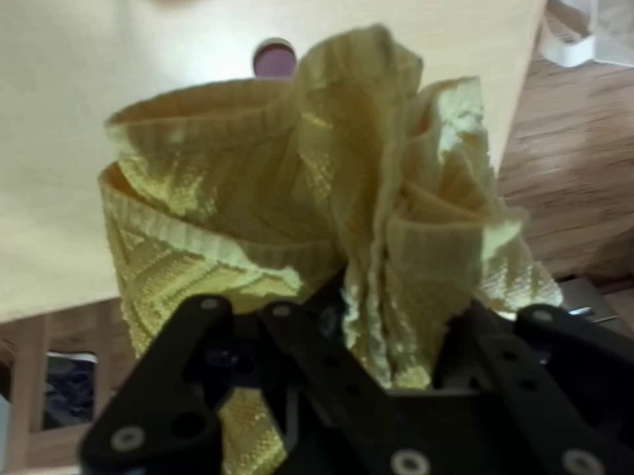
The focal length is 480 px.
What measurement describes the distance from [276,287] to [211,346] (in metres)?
0.043

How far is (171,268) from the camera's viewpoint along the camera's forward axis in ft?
0.501

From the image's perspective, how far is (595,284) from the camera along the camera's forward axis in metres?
2.424

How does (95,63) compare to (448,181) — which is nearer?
(448,181)

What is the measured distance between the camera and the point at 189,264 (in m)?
0.151

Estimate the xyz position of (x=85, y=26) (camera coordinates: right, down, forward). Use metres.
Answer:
(-0.178, -0.163, 0.364)

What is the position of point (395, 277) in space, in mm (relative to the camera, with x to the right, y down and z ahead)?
(20, 10, 127)

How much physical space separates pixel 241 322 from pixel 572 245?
2.297 m

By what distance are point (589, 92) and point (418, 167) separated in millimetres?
1692

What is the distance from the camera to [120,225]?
158 mm

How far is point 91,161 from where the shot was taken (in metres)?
0.446

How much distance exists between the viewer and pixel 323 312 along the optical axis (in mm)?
123

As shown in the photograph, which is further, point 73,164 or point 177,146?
point 73,164

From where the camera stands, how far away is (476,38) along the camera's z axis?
458 millimetres

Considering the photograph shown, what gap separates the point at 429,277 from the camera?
0.125m

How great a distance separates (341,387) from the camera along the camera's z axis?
0.290 ft

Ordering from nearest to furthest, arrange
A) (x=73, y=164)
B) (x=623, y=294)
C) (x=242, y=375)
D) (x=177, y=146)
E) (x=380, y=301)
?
(x=242, y=375) < (x=380, y=301) < (x=177, y=146) < (x=73, y=164) < (x=623, y=294)

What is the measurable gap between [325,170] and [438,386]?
6.7cm

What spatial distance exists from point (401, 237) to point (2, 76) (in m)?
0.390

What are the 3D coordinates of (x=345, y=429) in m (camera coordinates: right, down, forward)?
(0.004, 0.031, 0.078)

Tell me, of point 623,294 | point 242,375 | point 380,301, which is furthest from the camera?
point 623,294

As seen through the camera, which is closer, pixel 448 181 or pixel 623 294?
pixel 448 181

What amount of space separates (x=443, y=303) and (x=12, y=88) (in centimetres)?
40.3
